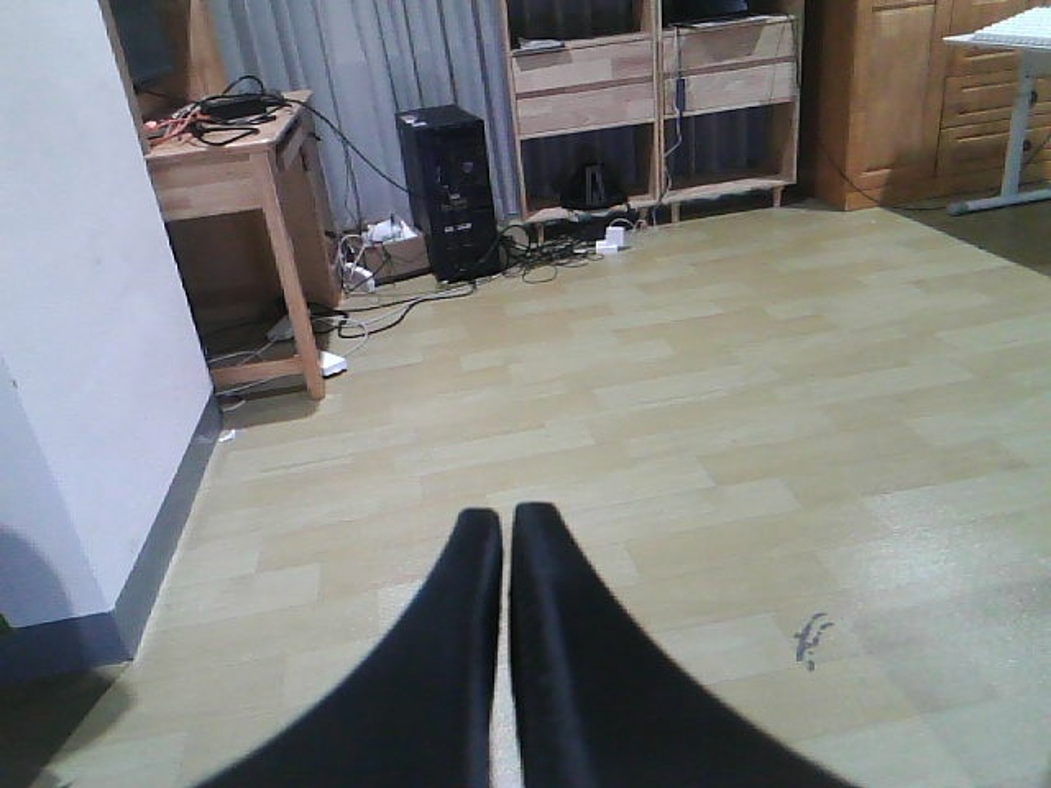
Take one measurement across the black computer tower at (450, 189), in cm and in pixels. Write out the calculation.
True size ~ 66.1 cm
Edges: (437, 108), (465, 279)
Size in pixels = sqrt((465 - 437)**2 + (279 - 108)**2) = 173 px
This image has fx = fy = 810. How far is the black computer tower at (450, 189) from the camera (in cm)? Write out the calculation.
Distance from the camera = focal length * true size / size in pixels = 810 * 66.1 / 173 = 309.5 cm
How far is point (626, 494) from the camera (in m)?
1.720
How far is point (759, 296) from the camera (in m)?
2.634
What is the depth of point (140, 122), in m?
2.006
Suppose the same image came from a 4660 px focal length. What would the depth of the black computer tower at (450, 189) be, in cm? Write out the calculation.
Distance from the camera = focal length * true size / size in pixels = 4660 * 66.1 / 173 = 1780.5 cm
